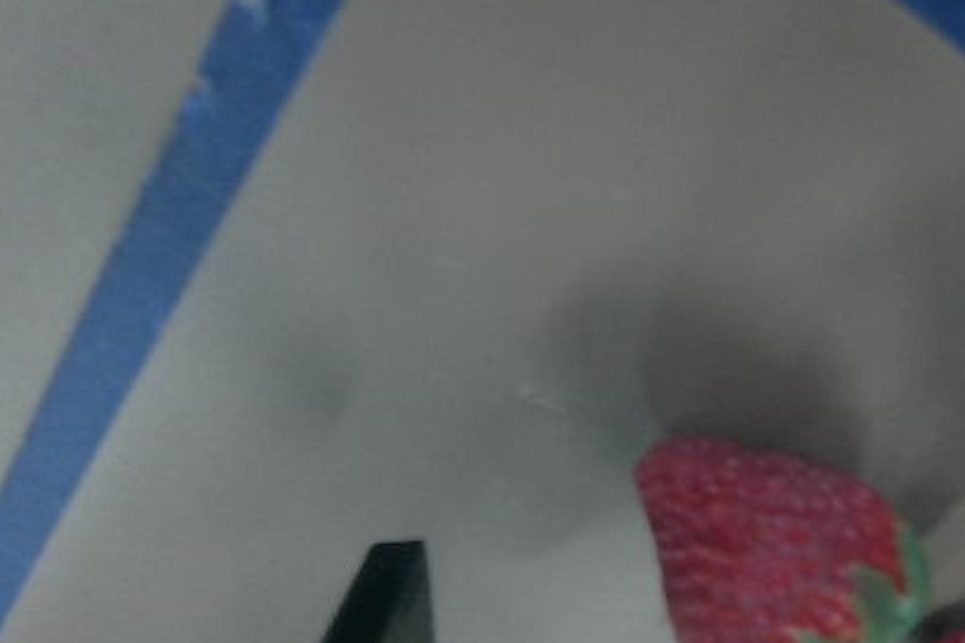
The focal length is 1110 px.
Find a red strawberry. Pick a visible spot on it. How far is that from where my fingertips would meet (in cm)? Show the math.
Where the fingertips would meet: at (726, 579), depth ~ 15.9 cm
Red strawberry: at (795, 573), depth ~ 12.4 cm
Forward = object depth - fingertip depth = 12.4 - 15.9 = -3.5 cm
Right of the fingertips ~ 0.5 cm
Down from the fingertips ~ -0.9 cm
Distance = sqrt(forward**2 + right**2 + down**2) = sqrt((-3.5)**2 + 0.5**2 + (-0.9)**2) = 3.6 cm
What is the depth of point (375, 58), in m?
0.115
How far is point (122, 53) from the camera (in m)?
0.119
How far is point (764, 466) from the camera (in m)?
0.135
